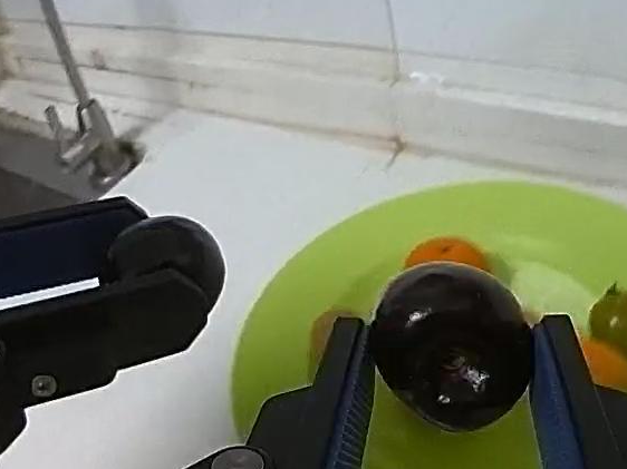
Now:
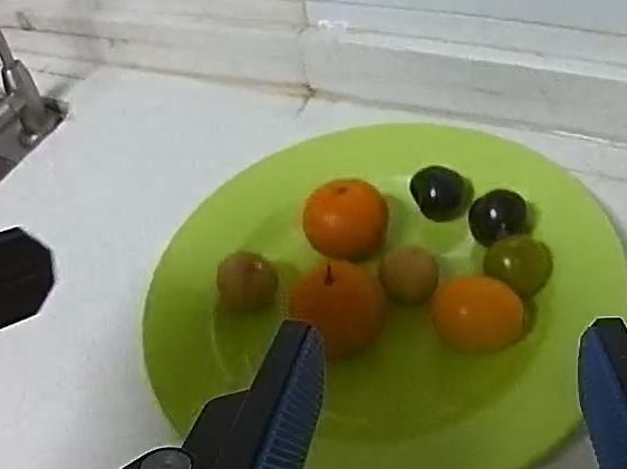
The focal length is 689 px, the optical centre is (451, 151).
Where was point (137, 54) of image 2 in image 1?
[218, 98]
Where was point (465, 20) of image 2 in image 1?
[564, 76]
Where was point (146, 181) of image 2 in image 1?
[230, 229]
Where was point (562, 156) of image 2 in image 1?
out of view
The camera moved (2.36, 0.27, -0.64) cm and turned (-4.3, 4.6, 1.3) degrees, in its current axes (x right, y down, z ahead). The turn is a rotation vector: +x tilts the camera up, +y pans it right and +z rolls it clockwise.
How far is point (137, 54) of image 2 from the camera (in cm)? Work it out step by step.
In image 1: (218, 98)
Lens distortion: too large to triangulate
Depth by eye ~ 49.4 cm
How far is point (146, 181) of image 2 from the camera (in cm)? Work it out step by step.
In image 1: (230, 229)
Lens distortion: too large to triangulate
Depth by eye ~ 39.6 cm
